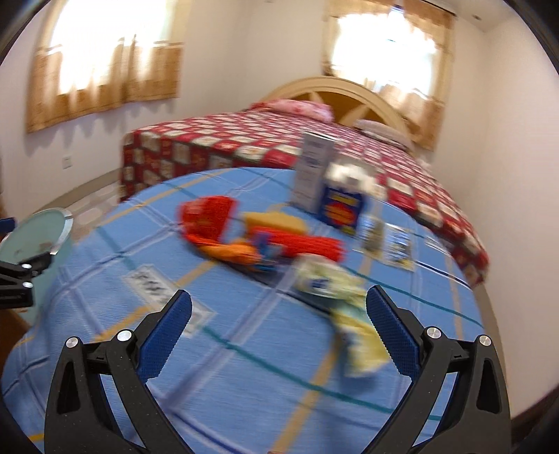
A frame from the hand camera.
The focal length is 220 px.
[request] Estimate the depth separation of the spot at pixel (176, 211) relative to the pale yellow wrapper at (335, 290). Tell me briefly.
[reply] The spot at pixel (176, 211) sits 10.2 cm further back.
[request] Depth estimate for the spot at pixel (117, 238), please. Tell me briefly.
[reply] Its depth is about 21.4 cm.
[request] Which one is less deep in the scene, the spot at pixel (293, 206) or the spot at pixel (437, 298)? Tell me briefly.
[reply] The spot at pixel (437, 298) is in front.
